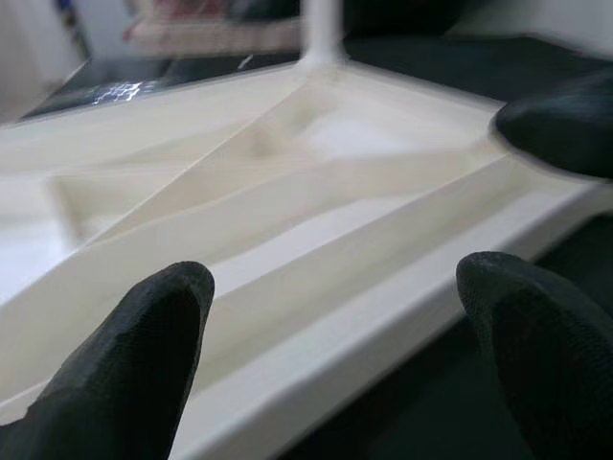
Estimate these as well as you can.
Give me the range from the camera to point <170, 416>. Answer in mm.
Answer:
Somewhere near 74 millimetres.
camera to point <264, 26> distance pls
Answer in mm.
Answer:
I'd estimate 915 millimetres.
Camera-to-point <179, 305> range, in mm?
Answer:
About 82 millimetres.
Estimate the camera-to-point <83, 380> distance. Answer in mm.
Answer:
About 57 millimetres.
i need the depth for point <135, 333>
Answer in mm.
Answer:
Roughly 66 millimetres.
